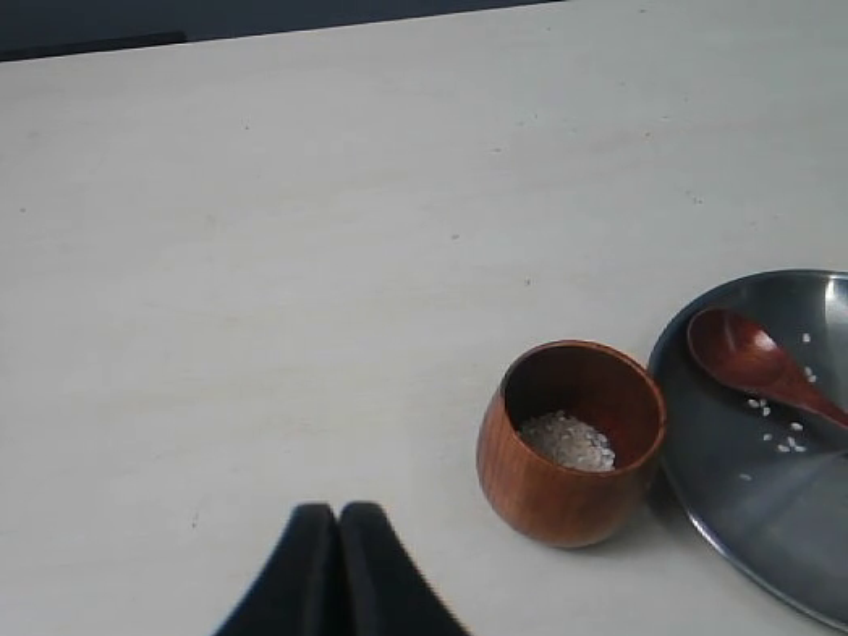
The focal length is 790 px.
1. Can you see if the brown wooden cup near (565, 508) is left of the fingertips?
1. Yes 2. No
2
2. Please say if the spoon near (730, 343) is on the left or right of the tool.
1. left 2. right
2
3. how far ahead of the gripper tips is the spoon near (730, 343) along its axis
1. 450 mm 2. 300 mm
2
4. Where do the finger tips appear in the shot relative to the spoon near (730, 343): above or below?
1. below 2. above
1
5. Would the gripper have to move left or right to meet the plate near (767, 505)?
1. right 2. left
1
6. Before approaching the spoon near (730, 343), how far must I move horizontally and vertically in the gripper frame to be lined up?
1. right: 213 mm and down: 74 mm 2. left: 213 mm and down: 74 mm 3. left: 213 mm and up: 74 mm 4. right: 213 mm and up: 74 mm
1
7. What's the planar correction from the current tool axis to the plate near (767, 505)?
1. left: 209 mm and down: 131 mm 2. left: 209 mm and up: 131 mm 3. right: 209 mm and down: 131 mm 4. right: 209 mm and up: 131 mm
3
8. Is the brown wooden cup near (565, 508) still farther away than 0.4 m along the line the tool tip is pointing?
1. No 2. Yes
1
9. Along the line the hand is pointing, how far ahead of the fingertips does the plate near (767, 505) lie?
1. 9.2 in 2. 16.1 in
1
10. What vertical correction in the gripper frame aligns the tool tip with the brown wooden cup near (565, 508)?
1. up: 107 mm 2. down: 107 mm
2
